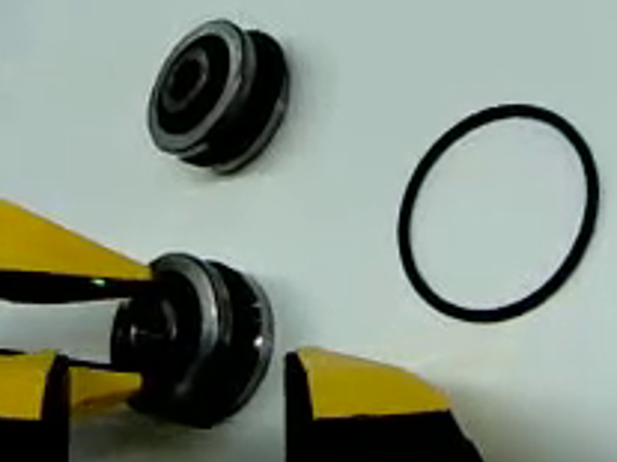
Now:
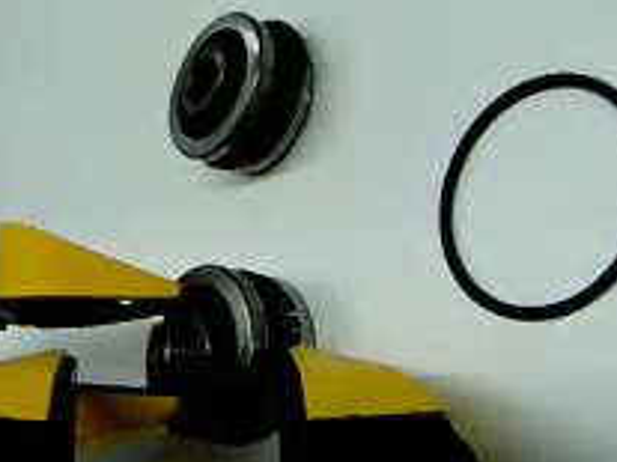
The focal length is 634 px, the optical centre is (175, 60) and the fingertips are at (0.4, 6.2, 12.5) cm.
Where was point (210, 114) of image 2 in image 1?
[189, 113]
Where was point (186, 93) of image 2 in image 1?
[167, 92]
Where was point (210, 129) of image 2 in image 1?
[188, 127]
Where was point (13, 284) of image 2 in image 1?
out of view
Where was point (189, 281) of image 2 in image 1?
[160, 267]
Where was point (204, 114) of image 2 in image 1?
[184, 113]
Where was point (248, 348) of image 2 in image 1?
[212, 334]
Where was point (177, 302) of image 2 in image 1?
[147, 286]
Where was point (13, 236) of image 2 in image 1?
out of view
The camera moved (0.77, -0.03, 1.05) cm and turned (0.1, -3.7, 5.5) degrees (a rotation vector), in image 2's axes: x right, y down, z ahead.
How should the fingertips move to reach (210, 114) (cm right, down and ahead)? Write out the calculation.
In image 1: (189, 113)
Lens distortion: small
Without the rotation = (189, 113) rotated by (-0.1, 3.7, -5.5) degrees = (235, 111)
Shift in x = 235 - 210 = 25 px
Pixels from centre = 235 - 175 = 60 px
Depth = (focal length × move right - pixels from centre × move ahead) / shift = (634 × 0.77 - 60 × 1.05) / 25 = (488.18 - 63) / 25 = 425.18 / 25 = 17.0 cm
Right of the camera = (x - centre x) × depth / focal length = (210 - 175) × 17.0 / 634 = 0.9 cm
Down from the camera = (y - centre y) × depth / focal length = (114 - 60) × 17.0 / 634 = 1.4 cm
From the fingertips = (right, down, depth) - fingertips = (0.9, 1.4, 17.0) - (0.4, 6.2, 12.5) = (0.5, -4.8, 4.5) cm
Between the fingers? no
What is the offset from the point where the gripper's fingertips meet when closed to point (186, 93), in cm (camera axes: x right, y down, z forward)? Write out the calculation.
In image 1: (167, 92)
Lens distortion: small
Without the rotation = (167, 92) rotated by (-0.1, 3.7, -5.5) degrees = (211, 92)
Shift in x = 211 - 186 = 25 px
Pixels from centre = 211 - 175 = 36 px
Depth = (focal length × move right - pixels from centre × move ahead) / shift = (634 × 0.77 - 36 × 1.05) / 25 = (488.18 - 37.8) / 25 = 450.38 / 25 = 18.0 cm
Right of the camera = (x - centre x) × depth / focal length = (186 - 175) × 18.0 / 634 = 0.3 cm
Down from the camera = (y - centre y) × depth / focal length = (93 - 60) × 18.0 / 634 = 0.9 cm
From the fingertips = (right, down, depth) - fingertips = (0.3, 0.9, 18.0) - (0.4, 6.2, 12.5) = (-0.1, -5.3, 5.5) cm
Between the fingers? no
